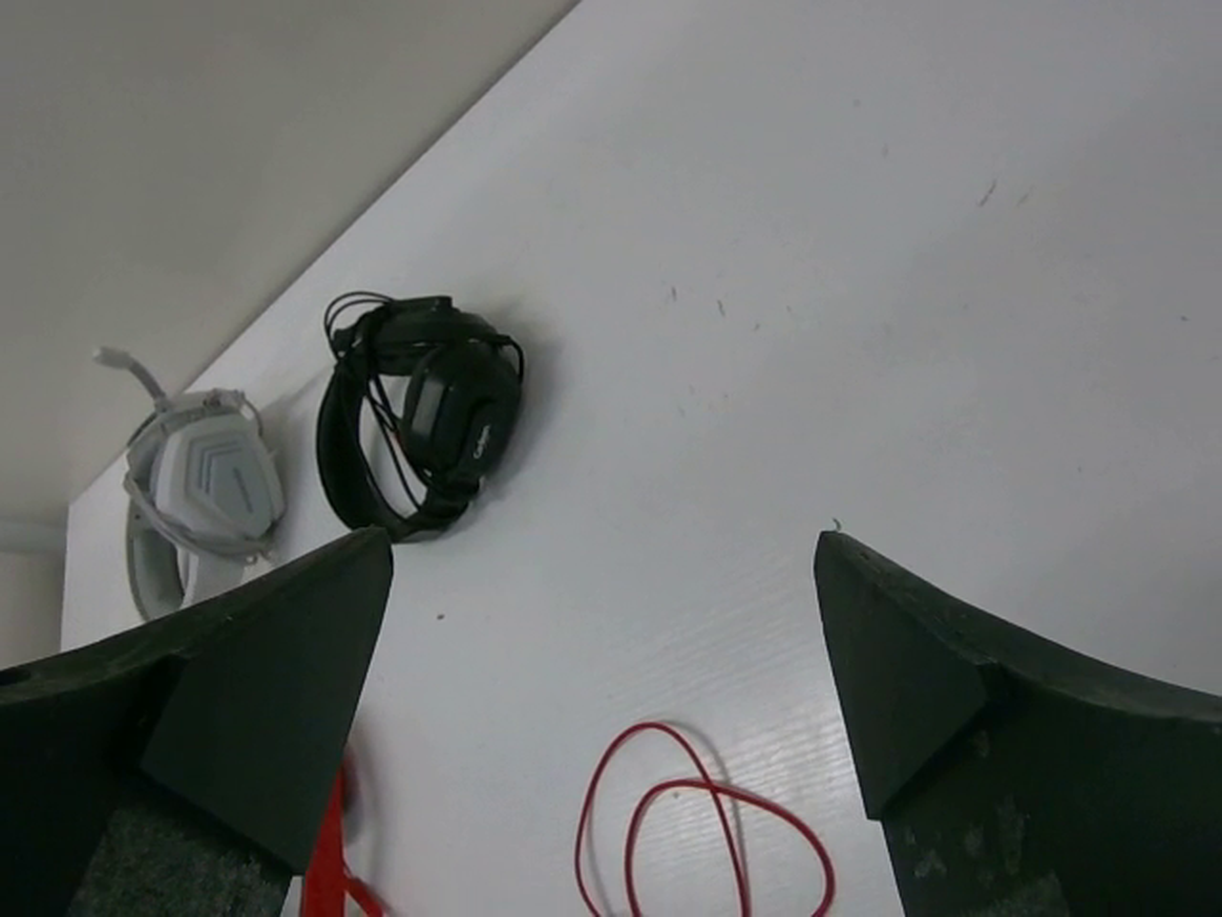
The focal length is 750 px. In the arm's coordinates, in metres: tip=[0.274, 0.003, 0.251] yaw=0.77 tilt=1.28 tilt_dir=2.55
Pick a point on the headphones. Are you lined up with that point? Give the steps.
Headphones: pixel (451, 428)
Where the gripper would land if it went straight down: (926, 642)
Gap right in the image ≈ -0.246 m
Gap up in the image ≈ 0.134 m
Image right, in the arm's axes = (cos(yaw), sin(yaw)) = (cos(0.77), sin(0.77)) = (0.718, 0.696)
Image up, in the arm's axes = (-sin(yaw), cos(yaw)) = (-0.696, 0.718)
Move = gap right × image right + gap up × image up = -0.246 × (0.718, 0.696) + 0.134 × (-0.696, 0.718) = (-0.270, -0.075) m
New position = tip + move = (0.274, 0.003) + (-0.270, -0.075) = (0.004, -0.072) m
Distance to move = √((-0.270)² + (-0.075)²) = 0.280 m
Lined up (within 0.02 m)? 0.280 ≥ 0.02, so no
